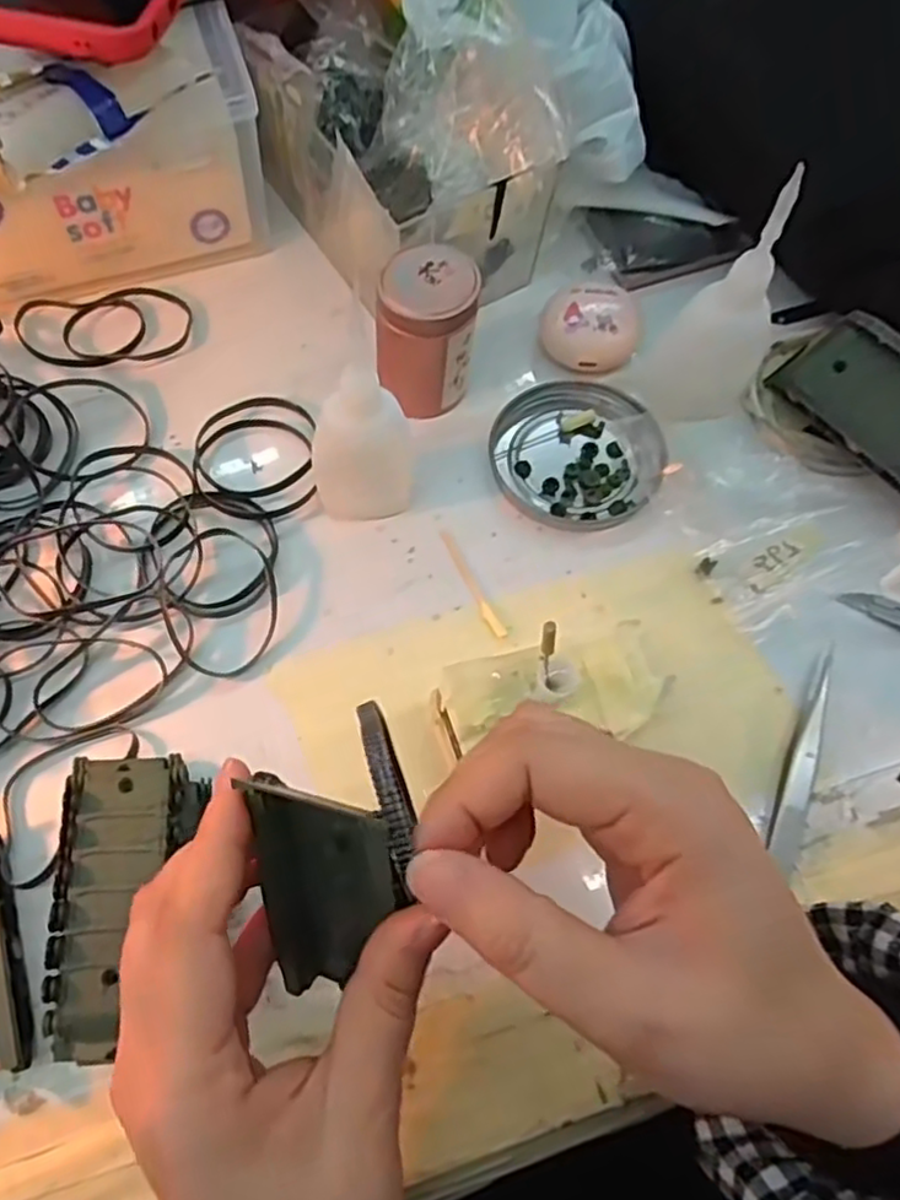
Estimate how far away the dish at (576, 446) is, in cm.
36.3
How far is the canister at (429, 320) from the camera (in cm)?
35.6
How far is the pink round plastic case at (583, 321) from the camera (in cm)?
37.9
